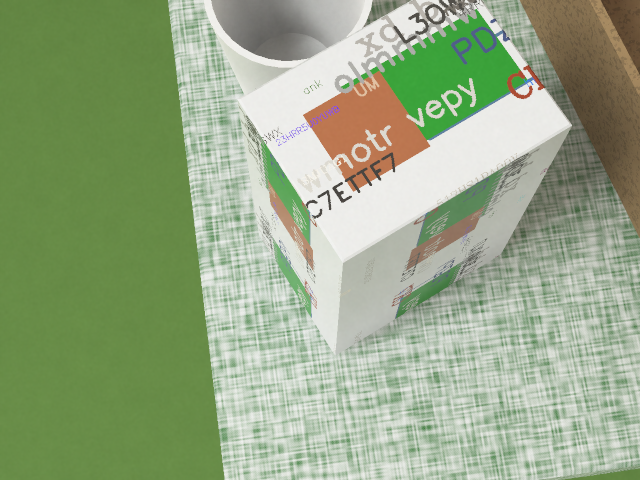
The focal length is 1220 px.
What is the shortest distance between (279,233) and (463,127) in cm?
11.7

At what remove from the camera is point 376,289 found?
46.5 cm

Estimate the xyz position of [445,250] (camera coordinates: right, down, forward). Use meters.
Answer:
(0.049, 0.004, 0.475)

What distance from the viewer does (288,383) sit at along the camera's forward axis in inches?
21.54

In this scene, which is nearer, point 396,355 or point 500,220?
point 500,220

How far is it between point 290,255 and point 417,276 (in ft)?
0.175

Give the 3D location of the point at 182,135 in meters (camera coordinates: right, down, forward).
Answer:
(-0.177, -0.135, 1.569)

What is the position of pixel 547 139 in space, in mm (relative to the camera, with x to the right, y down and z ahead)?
(76, -33, 404)

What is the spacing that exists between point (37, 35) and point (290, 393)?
3.840ft

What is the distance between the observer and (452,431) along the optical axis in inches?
21.32

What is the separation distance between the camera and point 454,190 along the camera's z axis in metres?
0.399

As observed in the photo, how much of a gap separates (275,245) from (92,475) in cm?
99.4

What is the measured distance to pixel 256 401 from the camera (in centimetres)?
54.5

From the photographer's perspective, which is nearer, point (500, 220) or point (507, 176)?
point (507, 176)

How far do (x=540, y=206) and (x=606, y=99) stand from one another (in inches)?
2.37

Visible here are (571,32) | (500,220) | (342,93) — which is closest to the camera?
(342,93)

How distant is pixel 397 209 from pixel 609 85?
0.178m

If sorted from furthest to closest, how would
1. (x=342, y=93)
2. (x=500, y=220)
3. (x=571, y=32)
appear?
1. (x=571, y=32)
2. (x=500, y=220)
3. (x=342, y=93)

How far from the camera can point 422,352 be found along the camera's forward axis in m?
0.551

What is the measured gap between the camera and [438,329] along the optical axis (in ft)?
1.818

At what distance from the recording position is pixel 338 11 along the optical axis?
0.552m

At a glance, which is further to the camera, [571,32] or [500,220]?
[571,32]

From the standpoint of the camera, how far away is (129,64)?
1596 millimetres
